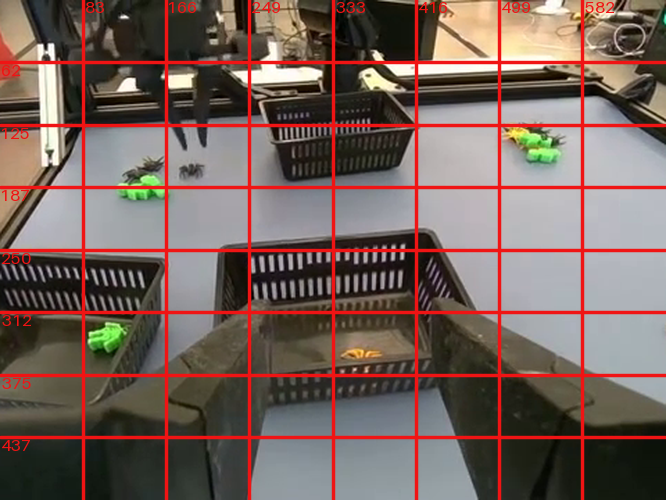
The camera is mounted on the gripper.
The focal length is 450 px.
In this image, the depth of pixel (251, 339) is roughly 8 centimetres.
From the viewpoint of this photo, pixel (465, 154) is 53 centimetres away.
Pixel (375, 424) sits 27 centimetres from the camera.
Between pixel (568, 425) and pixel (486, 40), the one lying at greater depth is pixel (486, 40).
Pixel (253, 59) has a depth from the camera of 44 centimetres.
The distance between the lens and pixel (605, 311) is 35 centimetres.
